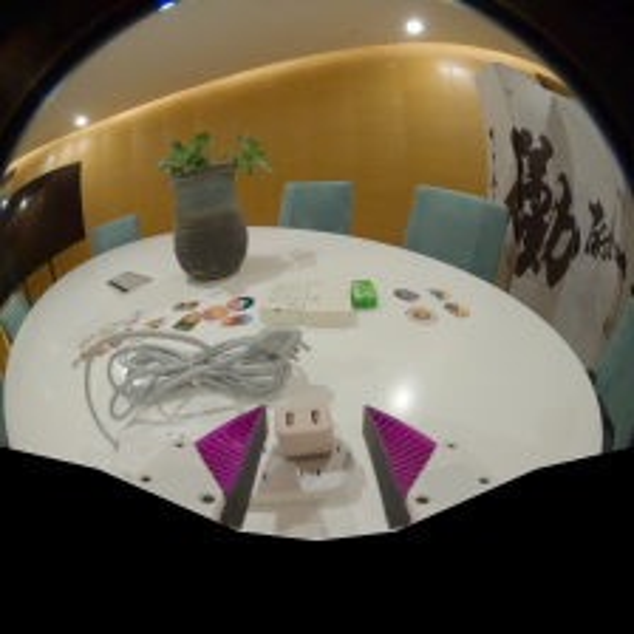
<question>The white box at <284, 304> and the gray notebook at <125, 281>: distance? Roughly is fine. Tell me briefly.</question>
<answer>~65cm</answer>
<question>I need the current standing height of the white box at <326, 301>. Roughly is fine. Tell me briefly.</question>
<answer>Its top is 3cm up.</answer>
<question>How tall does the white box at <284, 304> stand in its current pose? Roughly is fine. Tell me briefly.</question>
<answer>It's 3cm tall.</answer>
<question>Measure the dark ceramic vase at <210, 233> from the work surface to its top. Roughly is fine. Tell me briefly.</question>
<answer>It stands 27cm high.</answer>
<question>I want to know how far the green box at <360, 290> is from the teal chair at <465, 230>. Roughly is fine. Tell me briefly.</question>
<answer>The distance is about 74cm.</answer>
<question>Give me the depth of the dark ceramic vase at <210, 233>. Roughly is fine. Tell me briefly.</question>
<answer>I'd say 50cm.</answer>
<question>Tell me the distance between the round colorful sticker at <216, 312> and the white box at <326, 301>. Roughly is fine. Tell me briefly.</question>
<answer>~21cm</answer>
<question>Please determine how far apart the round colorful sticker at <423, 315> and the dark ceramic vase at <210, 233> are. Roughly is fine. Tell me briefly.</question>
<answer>I'd say 47cm.</answer>
